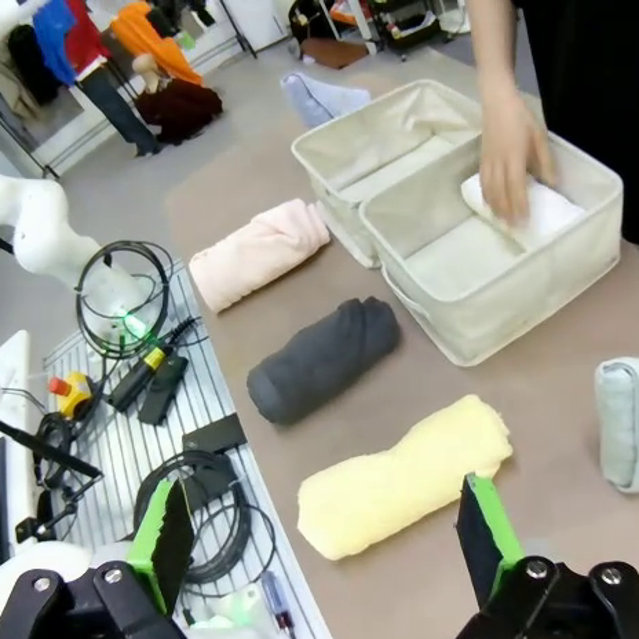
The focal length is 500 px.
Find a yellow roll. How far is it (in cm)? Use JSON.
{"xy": [409, 475], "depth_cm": 48.8}
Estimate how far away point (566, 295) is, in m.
0.583
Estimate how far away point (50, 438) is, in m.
0.996
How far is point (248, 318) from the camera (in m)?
0.790
